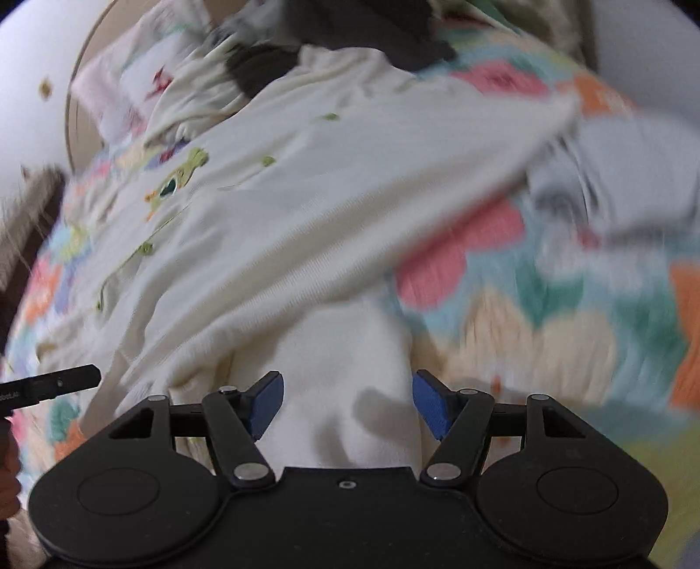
Q: Camera distance of point (343, 324)? In inches, please. No need to be exact. Leave out the unit.
A: 9
Q: What's the z-distance of point (344, 147) from the camera? In inches, please. No need to be exact. Leave out the unit.
A: 14
Q: From the camera, how far is point (333, 78)? In inches, please. No need to be exact. Leave out the unit.
A: 19
Q: How far does point (157, 414) lie from the point of view of this shot? In inches, please. No need to be exact. Leave out the unit.
A: 3
Q: How far is point (307, 76) away from point (454, 381)? In inches, please. No need to be exact. Leave out the unit.
A: 22
Q: From this vantage point, how far off is point (454, 381)? In inches, please. No need to be exact. Leave out the unit.
A: 8
Q: Find the depth of point (307, 76). In inches, please. No need to be exact. Leave out the unit.
A: 19
